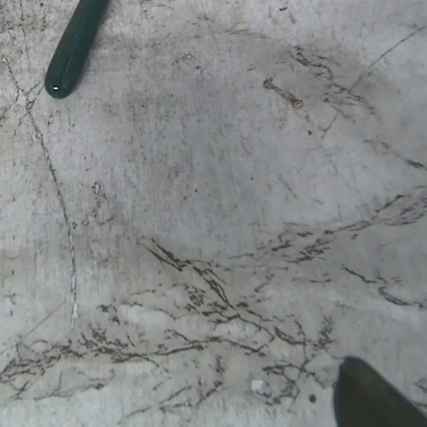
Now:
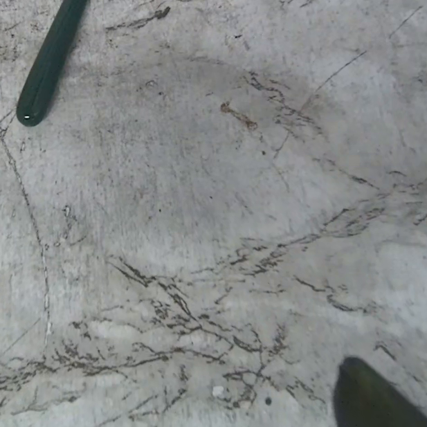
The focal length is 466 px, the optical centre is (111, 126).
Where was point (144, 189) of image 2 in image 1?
[180, 168]
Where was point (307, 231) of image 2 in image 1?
[357, 217]
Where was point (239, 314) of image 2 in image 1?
[281, 304]
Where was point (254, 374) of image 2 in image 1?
[297, 368]
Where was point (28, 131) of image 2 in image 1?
[57, 104]
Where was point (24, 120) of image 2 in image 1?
[53, 92]
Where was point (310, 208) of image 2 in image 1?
[360, 193]
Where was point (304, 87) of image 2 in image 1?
[355, 64]
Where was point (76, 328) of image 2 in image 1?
[104, 311]
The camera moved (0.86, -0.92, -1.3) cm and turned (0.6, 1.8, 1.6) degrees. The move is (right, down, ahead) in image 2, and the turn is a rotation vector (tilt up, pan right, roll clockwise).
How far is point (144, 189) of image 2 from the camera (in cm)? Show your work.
Match in image 1: (180, 168)
Lens distortion: small
Corrected for the turn = (180, 168) rotated by (-0.6, -1.8, -1.6) degrees = (166, 171)
Shift in x = 166 - 144 = 22 px
Pixels from centre = 166 - 111 = 55 px
Depth = (focal length · move right - pixels from centre · move ahead) / shift = (466 · 0.86 - 55 · (-1.3)) / 22 = (400.76 - (-71.5)) / 22 = 472.26 / 22 = 21.5 cm
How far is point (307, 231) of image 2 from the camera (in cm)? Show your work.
Match in image 1: (357, 217)
Lens distortion: small, but non-square pixels can throw off triangulation
Depth by eye ≈ 20.4 cm
